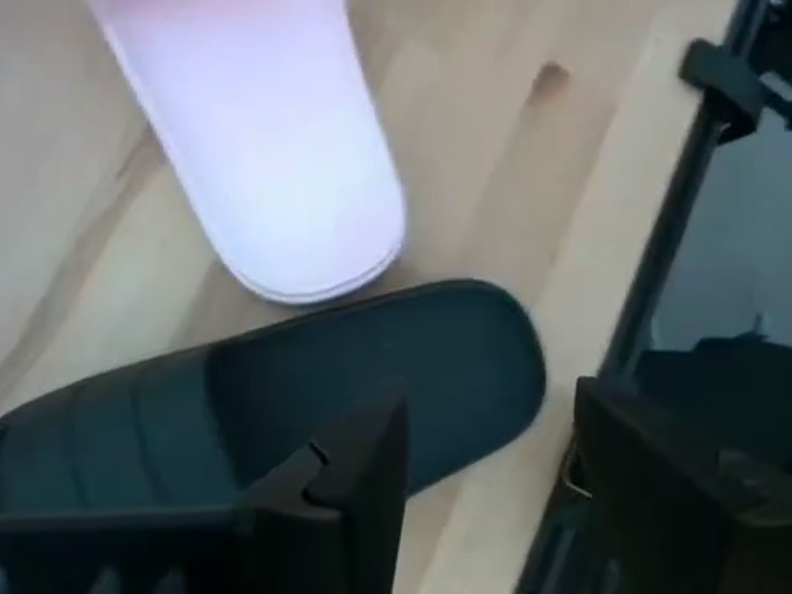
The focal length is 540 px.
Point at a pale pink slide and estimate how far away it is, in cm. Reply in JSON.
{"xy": [245, 73], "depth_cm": 21.8}
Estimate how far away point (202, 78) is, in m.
0.212
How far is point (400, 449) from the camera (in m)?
0.087
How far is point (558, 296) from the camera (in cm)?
26.3
